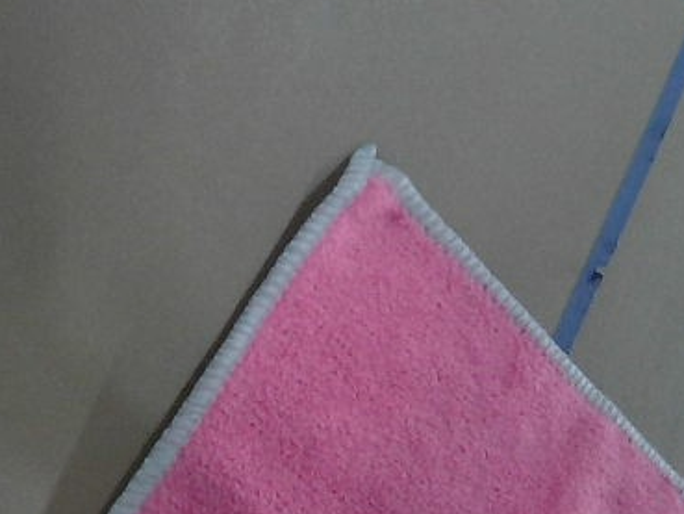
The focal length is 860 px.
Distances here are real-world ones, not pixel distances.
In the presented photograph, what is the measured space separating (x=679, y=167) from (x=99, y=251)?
217mm

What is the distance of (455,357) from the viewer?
0.843 ft

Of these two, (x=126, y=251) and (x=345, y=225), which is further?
(x=345, y=225)

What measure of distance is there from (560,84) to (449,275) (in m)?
0.076

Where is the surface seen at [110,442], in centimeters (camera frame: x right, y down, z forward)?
(-5.6, 4.5, 20.3)

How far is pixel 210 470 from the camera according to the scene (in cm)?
21.4

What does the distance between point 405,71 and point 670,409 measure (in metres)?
0.171

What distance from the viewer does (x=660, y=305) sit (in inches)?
12.62

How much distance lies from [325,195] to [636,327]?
0.140m

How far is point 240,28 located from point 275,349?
8.2cm

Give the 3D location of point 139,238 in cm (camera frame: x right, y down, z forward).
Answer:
(-4.8, -0.4, 20.3)

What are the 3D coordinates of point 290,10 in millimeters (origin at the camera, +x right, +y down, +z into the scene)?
(-13, -63, 222)

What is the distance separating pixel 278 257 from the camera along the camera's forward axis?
226 mm

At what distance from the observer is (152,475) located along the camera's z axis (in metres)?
0.207

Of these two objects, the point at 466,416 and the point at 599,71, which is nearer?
the point at 466,416

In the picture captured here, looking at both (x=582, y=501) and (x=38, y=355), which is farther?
(x=582, y=501)

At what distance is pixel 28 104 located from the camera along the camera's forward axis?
18.6 centimetres

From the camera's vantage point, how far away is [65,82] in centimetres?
19.0

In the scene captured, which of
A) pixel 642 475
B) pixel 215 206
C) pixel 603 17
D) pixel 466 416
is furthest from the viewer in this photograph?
pixel 642 475

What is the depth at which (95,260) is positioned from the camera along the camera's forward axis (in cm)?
19.7

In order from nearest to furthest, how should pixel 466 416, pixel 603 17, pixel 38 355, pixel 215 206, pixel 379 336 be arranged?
pixel 38 355 < pixel 215 206 < pixel 379 336 < pixel 466 416 < pixel 603 17

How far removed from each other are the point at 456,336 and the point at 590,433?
7.2cm

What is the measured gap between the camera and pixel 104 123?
196mm
